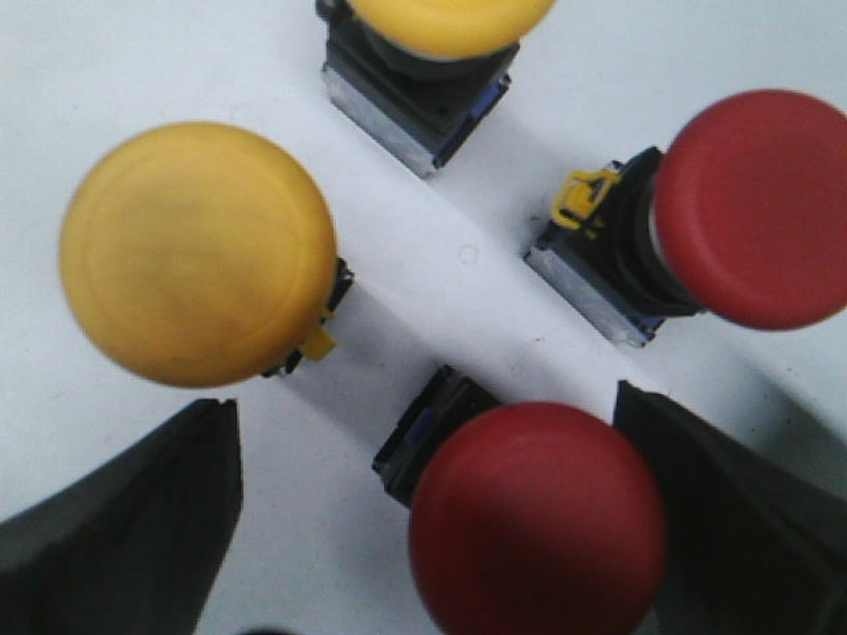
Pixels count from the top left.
1 inch: is the yellow button near x=199, y=254 wider than that? Return a boolean.
=> True
Tell me the distance between the camera and the yellow button near x=199, y=254. Reply in plain English.
=> Estimated at 3.6 inches.
From this vantage point, how far off is the red button near x=536, y=529? Reply in plain English.
=> The depth is 3.7 inches.
